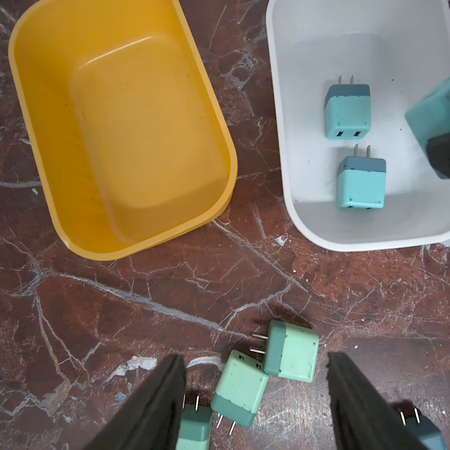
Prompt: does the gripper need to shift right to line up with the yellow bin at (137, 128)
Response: no

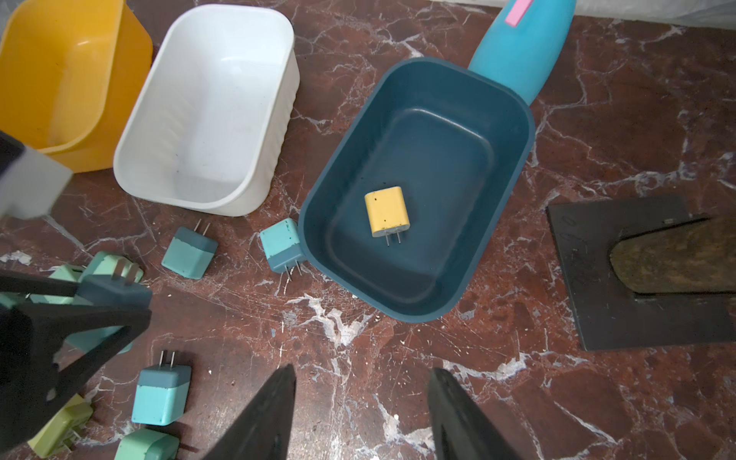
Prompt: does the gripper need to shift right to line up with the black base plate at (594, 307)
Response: yes

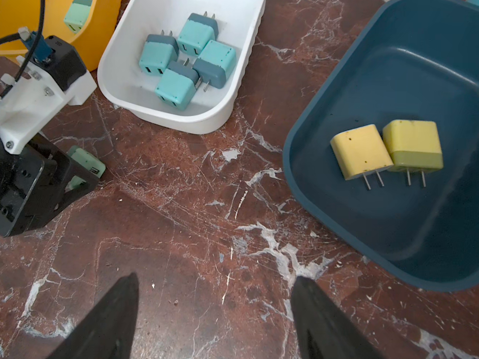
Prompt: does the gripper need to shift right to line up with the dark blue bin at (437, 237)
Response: yes

